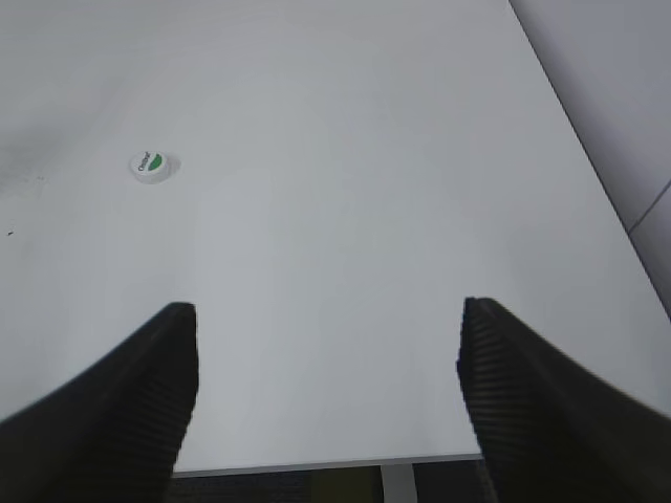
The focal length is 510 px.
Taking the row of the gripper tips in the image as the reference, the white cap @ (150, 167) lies above it.
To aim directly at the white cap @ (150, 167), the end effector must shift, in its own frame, down.
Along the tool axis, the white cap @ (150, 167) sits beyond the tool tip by 33.0 centimeters.
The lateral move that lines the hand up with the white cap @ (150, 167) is 15.0 centimeters left.
